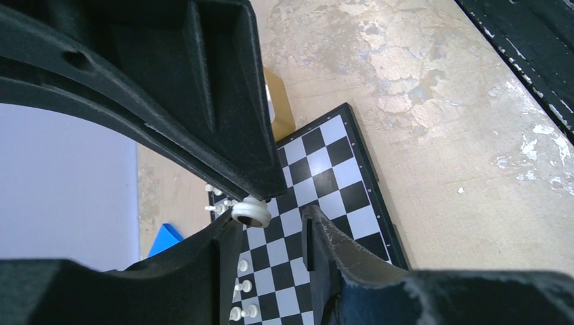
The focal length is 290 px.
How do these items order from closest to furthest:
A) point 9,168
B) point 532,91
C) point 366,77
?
point 532,91 < point 366,77 < point 9,168

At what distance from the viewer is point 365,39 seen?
0.411 m

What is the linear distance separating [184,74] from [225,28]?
2.9 centimetres

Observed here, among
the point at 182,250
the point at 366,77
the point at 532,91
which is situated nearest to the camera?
the point at 182,250

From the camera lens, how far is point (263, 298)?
0.390 metres

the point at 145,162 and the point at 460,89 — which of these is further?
the point at 145,162

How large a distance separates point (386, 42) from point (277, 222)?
0.286 metres

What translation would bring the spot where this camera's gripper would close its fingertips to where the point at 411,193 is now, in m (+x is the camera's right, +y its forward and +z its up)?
(0.144, 0.179, -0.007)

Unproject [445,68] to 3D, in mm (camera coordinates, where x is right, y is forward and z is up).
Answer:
(180, 337, 113)

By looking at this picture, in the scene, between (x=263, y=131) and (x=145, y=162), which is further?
(x=145, y=162)

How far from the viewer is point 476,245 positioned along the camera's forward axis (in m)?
0.282

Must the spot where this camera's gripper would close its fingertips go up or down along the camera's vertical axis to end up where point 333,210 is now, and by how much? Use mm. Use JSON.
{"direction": "down", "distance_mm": 30}

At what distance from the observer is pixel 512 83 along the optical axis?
11.59 inches

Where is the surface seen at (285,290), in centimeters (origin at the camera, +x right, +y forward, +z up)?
(-0.7, 37.3, -16.1)

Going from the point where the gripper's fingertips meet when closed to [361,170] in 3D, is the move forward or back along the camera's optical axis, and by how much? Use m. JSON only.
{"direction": "forward", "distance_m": 0.202}

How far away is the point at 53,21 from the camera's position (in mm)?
87

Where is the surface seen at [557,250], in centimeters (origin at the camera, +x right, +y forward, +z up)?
(22.9, 24.7, -7.3)

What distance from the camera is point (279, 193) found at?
117 millimetres

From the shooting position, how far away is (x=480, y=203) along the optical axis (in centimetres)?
28.7

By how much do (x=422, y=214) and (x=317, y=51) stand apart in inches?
11.44

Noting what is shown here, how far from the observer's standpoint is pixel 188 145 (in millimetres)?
106

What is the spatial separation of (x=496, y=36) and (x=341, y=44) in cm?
19.5

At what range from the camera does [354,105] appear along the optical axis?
39.6 centimetres

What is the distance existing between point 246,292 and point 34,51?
1.264 feet

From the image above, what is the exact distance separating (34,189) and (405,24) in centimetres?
70.6

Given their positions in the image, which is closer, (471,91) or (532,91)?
(532,91)

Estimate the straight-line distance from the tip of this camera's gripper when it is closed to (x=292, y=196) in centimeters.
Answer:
25.4
